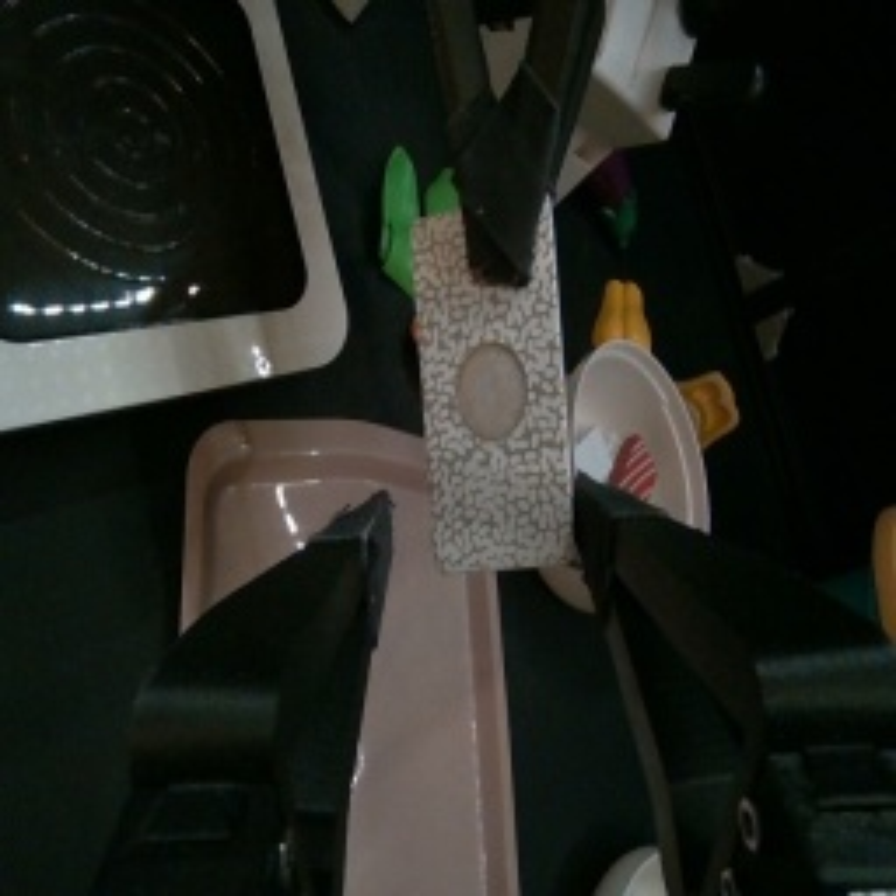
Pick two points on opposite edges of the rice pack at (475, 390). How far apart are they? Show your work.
True size ≈ 3.3 cm
Edges: (425, 395), (564, 383)
Size in pixels = √((564 − 425)² + (395 − 383)²) = 140 px
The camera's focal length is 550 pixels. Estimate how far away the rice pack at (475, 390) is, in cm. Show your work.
Distance from the camera = focal length × true size ÷ size in pixels = 550 × 3.3 ÷ 140 = 13.0 cm
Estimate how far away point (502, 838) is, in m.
0.26
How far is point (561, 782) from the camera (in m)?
0.30
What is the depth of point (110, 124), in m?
0.20
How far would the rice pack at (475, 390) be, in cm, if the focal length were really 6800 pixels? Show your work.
Distance from the camera = focal length × true size ÷ size in pixels = 6800 × 3.3 ÷ 140 = 160.3 cm
